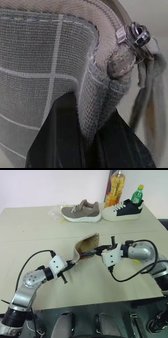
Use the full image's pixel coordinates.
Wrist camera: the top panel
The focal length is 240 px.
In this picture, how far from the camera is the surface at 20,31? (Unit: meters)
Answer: 0.081 metres
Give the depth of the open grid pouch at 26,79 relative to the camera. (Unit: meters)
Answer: 0.095 metres
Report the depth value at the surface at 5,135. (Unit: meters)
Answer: 0.128 metres
